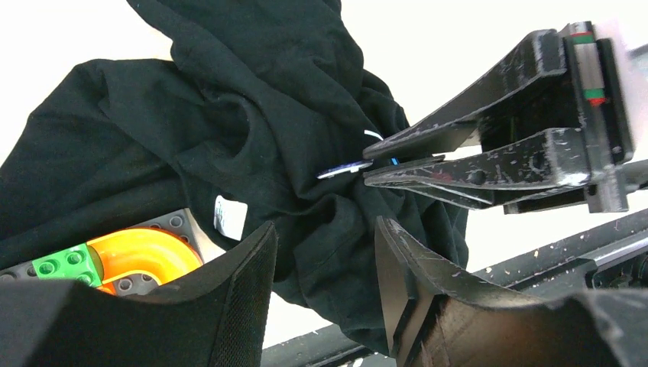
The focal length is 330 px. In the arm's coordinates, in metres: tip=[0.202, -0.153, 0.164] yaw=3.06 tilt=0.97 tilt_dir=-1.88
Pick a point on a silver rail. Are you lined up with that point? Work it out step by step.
Silver rail: pixel (589, 61)
Where the gripper would land if lowered straight down: (287, 218)
Offset right in the image ≈ 0.089 m
Offset up in the image ≈ 0.066 m
Image right, in the arm's axes = (cos(yaw), sin(yaw)) = (cos(3.06), sin(3.06)) = (-0.997, 0.082)
Image up, in the arm's axes = (-sin(yaw), cos(yaw)) = (-0.082, -0.997)
Move = offset right × image right + offset up × image up = 0.089 × (-0.997, 0.082) + 0.066 × (-0.082, -0.997) = (-0.094, -0.059) m
New position = tip + move = (0.202, -0.153) + (-0.094, -0.059) = (0.108, -0.212) m
Length of the move = √((-0.094)² + (-0.059)²) = 0.111 m
Lined up (within 0.02 m)? 0.111 ≥ 0.02, so no
